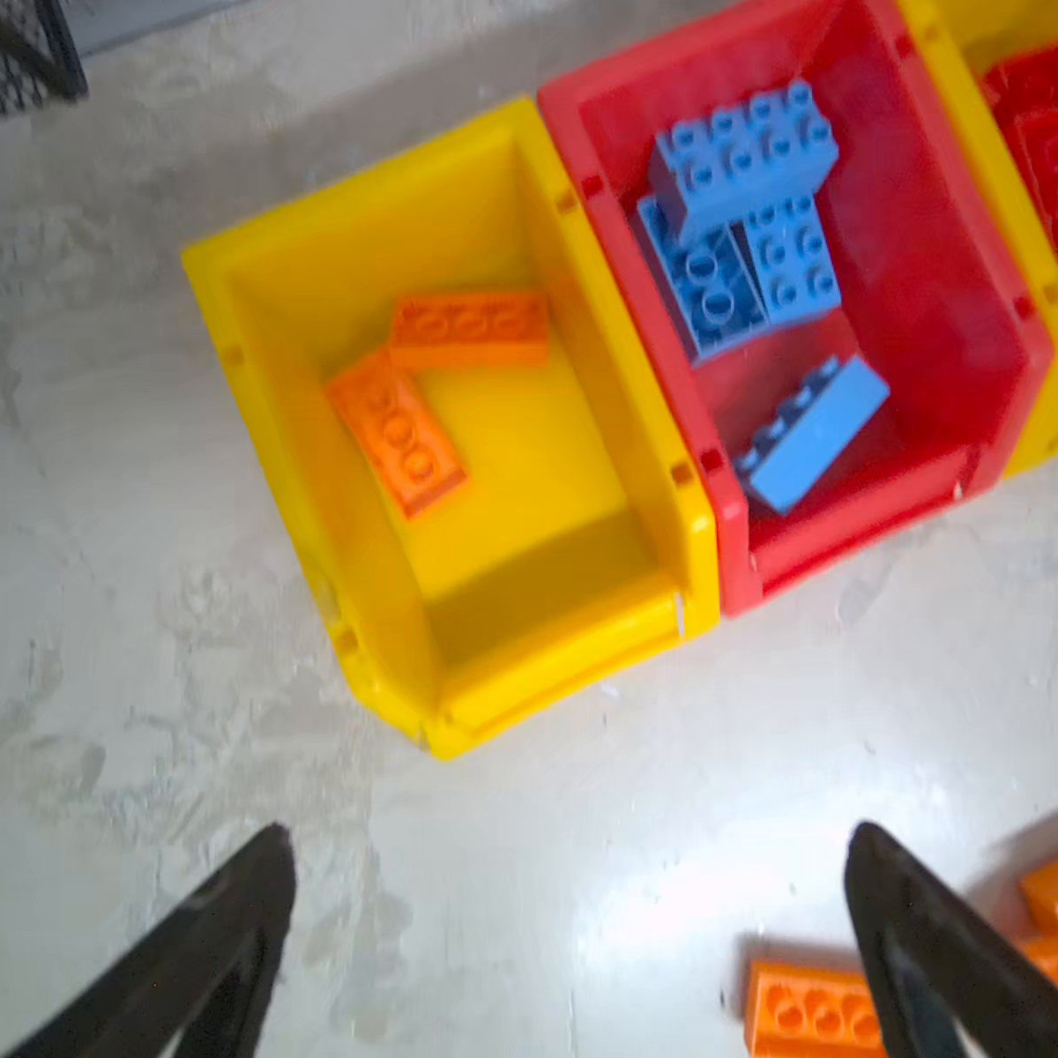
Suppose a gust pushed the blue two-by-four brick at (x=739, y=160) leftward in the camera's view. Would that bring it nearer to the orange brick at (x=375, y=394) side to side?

Yes

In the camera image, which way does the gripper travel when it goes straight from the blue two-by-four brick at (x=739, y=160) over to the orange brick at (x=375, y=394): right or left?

Left

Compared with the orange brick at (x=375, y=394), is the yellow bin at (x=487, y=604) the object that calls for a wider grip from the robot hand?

Yes

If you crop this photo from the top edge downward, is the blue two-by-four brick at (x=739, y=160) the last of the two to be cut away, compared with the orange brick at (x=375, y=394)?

No

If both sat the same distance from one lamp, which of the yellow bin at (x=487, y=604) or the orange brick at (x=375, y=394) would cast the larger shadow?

The yellow bin

